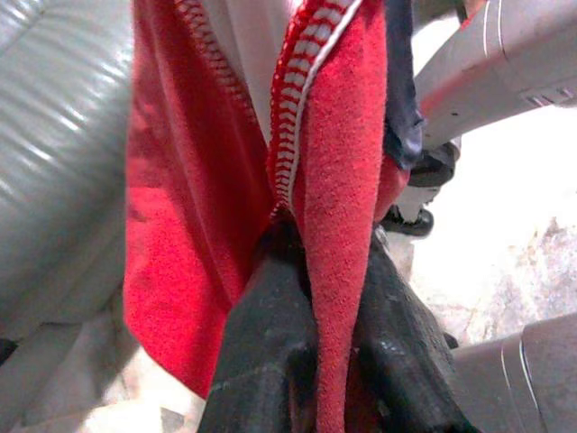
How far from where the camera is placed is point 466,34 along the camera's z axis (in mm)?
291

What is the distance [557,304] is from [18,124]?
35.32 inches

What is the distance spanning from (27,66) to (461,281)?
0.758 m

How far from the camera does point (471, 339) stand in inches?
26.37

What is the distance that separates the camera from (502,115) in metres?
0.309

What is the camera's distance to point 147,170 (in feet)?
0.408

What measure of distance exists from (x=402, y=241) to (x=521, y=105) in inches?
17.96

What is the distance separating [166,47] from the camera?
0.298 feet

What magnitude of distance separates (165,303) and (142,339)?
0.048ft

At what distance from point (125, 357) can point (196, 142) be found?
736 mm

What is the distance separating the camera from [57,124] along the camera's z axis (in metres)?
0.387

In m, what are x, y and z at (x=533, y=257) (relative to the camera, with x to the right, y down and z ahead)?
(0.484, 0.087, 0.719)

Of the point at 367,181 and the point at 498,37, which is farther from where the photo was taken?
the point at 498,37

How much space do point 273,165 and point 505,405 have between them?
217 mm

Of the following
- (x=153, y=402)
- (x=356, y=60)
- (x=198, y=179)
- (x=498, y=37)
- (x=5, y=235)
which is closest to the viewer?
(x=356, y=60)

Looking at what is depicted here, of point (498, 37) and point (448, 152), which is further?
point (448, 152)

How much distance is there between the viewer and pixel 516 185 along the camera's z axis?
765 millimetres

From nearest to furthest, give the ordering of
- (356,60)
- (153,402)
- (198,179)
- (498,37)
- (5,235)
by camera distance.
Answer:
(356,60), (198,179), (498,37), (5,235), (153,402)

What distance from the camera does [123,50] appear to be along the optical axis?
0.418 meters

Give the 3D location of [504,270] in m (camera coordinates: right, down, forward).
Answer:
(0.421, 0.110, 0.712)

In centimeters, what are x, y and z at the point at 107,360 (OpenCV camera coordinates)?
(-35.8, 28.5, 70.3)

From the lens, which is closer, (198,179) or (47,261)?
(198,179)

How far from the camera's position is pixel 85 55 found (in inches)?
16.14
